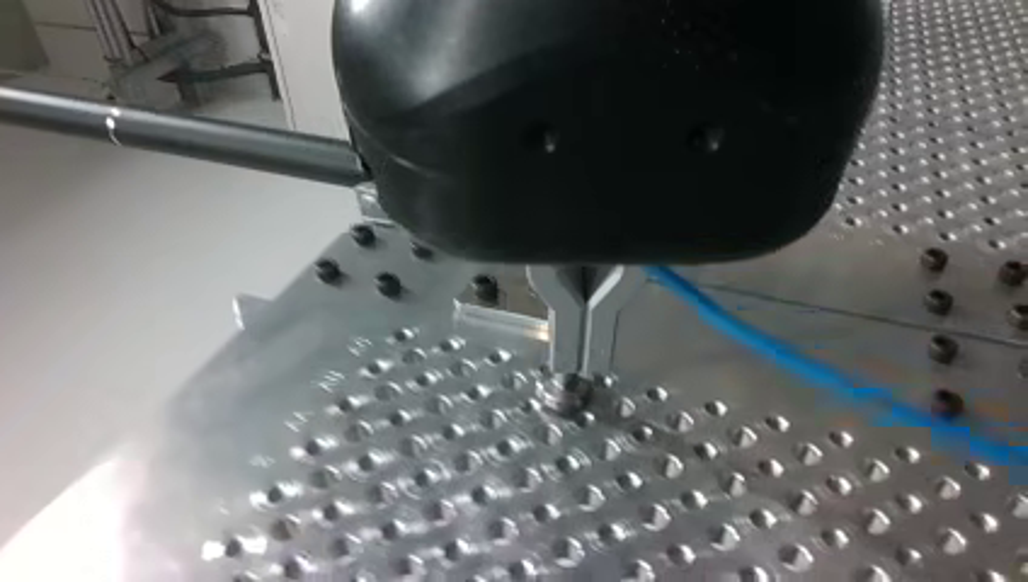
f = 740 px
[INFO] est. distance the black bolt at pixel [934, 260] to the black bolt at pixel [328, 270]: 25.5 cm.
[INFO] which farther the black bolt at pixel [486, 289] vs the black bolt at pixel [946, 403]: The black bolt at pixel [486, 289].
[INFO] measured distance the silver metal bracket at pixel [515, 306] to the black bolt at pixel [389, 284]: 5.4 cm.
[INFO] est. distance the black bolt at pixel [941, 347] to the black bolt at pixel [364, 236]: 23.8 cm.
